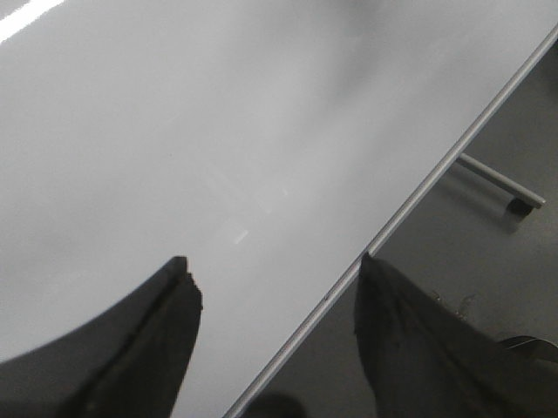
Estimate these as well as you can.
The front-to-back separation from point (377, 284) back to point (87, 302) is 21.8 cm.
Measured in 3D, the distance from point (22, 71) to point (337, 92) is 25.7 cm.
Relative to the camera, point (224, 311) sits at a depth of 38.9 cm.
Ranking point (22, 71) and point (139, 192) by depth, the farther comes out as point (139, 192).
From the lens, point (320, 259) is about 44.3 cm away.
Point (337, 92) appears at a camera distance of 40.6 cm.
